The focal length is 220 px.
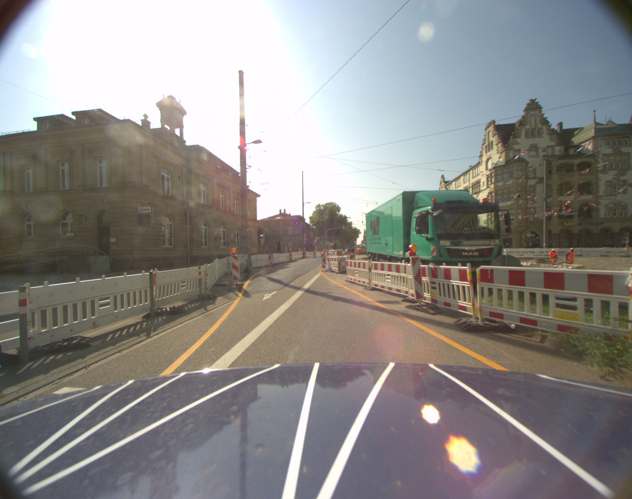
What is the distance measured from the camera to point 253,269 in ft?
50.7

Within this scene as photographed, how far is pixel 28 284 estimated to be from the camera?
10949mm

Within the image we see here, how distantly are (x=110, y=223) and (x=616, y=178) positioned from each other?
6293 cm

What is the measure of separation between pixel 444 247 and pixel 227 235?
979 inches

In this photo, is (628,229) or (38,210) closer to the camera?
(38,210)

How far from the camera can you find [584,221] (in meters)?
34.1

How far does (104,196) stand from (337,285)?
1794 centimetres

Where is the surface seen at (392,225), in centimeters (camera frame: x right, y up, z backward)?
(320, 113, -946)

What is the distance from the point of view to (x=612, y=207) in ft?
111

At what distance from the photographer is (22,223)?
17.2 meters

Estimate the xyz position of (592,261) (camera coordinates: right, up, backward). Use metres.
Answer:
(28.99, -0.99, -23.34)

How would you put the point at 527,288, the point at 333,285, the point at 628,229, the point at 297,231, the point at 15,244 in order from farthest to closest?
the point at 297,231, the point at 628,229, the point at 15,244, the point at 333,285, the point at 527,288

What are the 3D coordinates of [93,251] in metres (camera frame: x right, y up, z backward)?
(-16.21, 0.05, -16.09)

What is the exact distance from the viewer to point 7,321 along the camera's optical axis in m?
2.97

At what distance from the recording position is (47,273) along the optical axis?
16.1 meters

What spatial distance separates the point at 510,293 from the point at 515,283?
18 centimetres

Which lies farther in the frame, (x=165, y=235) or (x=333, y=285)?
(x=165, y=235)

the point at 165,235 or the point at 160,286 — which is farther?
the point at 165,235

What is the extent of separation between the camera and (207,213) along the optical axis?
22.7 metres

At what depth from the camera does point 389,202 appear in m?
9.72

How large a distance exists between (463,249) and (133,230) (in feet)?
63.8

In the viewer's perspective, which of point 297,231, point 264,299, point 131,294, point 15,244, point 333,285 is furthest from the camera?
point 297,231

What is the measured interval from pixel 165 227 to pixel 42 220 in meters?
7.68
